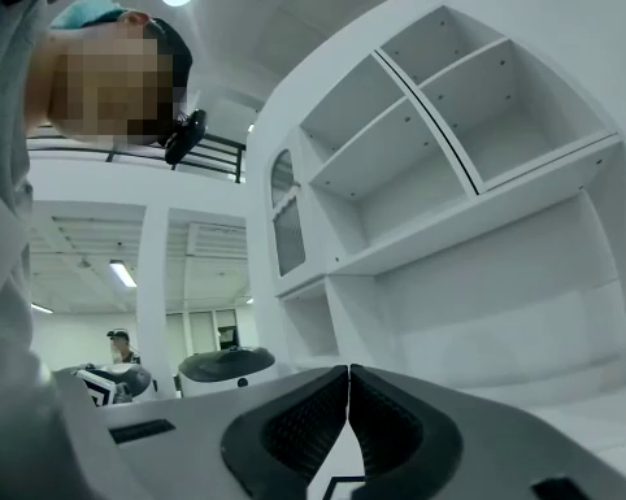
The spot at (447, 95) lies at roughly 14 in from the camera.
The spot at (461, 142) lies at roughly 19 in from the camera.
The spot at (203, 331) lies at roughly 231 in from the camera.
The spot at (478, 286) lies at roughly 17 in from the camera.
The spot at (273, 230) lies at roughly 32 in from the camera.
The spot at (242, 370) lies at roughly 34 in from the camera.
